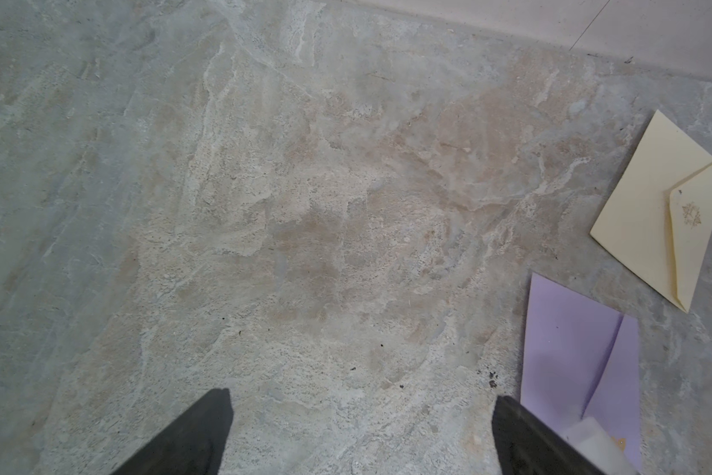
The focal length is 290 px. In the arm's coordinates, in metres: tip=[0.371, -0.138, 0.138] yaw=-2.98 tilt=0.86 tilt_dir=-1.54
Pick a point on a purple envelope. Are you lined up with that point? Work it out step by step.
Purple envelope: at (581, 375)
Going straight down, the gripper lands at: (331, 382)
Offset right in the picture: about 0.211 m
Offset up in the picture: about 0.001 m
Picture right, in the arm's axes = (cos(yaw), sin(yaw)) = (cos(-2.98), sin(-2.98)) = (-0.987, -0.161)
Picture up, in the arm's axes = (-sin(yaw), cos(yaw)) = (0.161, -0.987)
Move = offset right * picture right + offset up * picture up = 0.211 * (-0.987, -0.161) + 0.001 * (0.161, -0.987) = (-0.208, -0.035) m
New position = tip + move = (0.371, -0.138) + (-0.208, -0.035) = (0.163, -0.173) m
Distance to move = sqrt((-0.208)^2 + (-0.035)^2) = 0.211 m
Lined up (within 0.02 m)? 0.211 >= 0.02, so no
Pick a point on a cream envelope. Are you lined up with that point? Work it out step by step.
Cream envelope: at (653, 227)
Going straight down, the gripper lands at: (331, 382)
Offset right in the picture: about 0.337 m
Offset up in the picture: about 0.135 m
Picture right, in the arm's axes = (cos(yaw), sin(yaw)) = (cos(-2.98), sin(-2.98)) = (-0.987, -0.161)
Picture up, in the arm's axes = (-sin(yaw), cos(yaw)) = (0.161, -0.987)
Move = offset right * picture right + offset up * picture up = 0.337 * (-0.987, -0.161) + 0.135 * (0.161, -0.987) = (-0.311, -0.188) m
New position = tip + move = (0.371, -0.138) + (-0.311, -0.188) = (0.060, -0.326) m
Distance to move = sqrt((-0.311)^2 + (-0.188)^2) = 0.363 m
Lined up (within 0.02 m)? 0.363 >= 0.02, so no
